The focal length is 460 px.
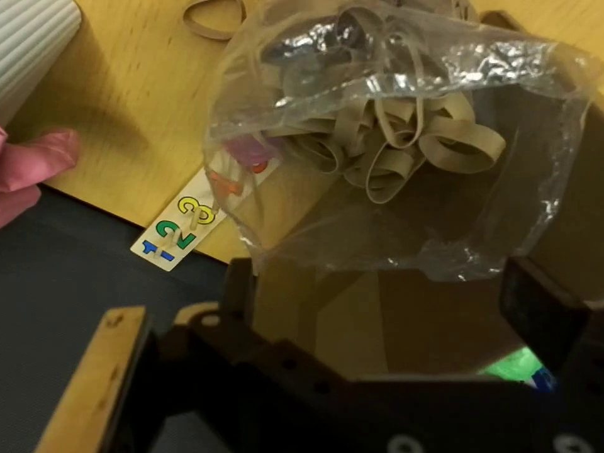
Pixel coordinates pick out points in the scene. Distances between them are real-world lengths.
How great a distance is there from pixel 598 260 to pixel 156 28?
348 millimetres

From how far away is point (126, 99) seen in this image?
414 mm

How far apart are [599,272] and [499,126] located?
3.64 inches

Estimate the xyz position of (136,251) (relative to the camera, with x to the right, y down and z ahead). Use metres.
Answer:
(-0.186, 0.029, 0.515)

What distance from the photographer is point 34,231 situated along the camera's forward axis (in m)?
0.473

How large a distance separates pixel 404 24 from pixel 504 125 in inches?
4.13

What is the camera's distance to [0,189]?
0.253m

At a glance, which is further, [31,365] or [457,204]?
[31,365]

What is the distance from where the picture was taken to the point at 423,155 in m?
0.274

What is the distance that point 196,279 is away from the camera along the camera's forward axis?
0.545 metres

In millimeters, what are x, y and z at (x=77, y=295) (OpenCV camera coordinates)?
(-226, 69, 462)

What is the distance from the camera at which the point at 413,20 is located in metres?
0.160

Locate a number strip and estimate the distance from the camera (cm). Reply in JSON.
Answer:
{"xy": [172, 233], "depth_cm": 50.0}

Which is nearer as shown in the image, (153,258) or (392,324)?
(392,324)

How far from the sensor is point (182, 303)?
52.5 cm

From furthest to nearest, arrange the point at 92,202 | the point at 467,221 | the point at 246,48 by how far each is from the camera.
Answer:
the point at 92,202
the point at 467,221
the point at 246,48

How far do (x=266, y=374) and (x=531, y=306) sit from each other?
0.307ft

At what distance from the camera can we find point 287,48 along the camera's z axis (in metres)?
0.161
